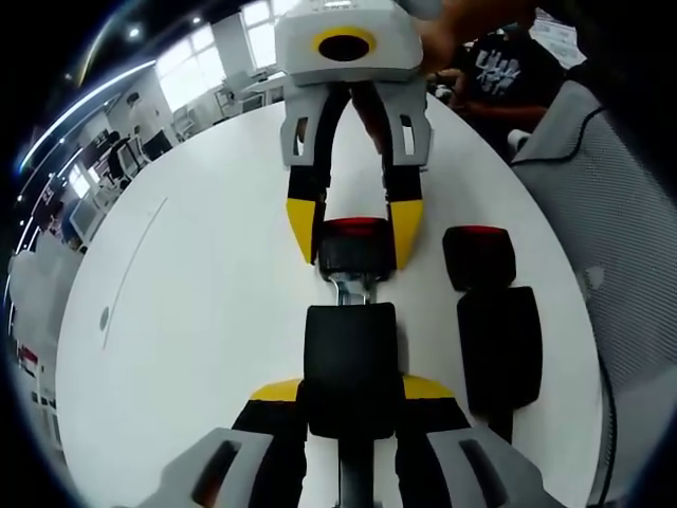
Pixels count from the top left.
(1) Depth reading at pixel (180,132)? (Unit: mm) Tell me briefly.
Solution: 2455 millimeters.
(2) Does pixel (372,269) appear deeper in the image than pixel (444,139)? Reply YES or NO.
Solution: NO
(3) Estimate depth: pixel (212,223). (Unit: mm) Answer in a sentence.
Solution: It's 227 millimeters away.
(4) what is distance of pixel (456,338) to the camera
(Unit: mm) Answer in a sentence.
Solution: I'd say 132 millimeters.
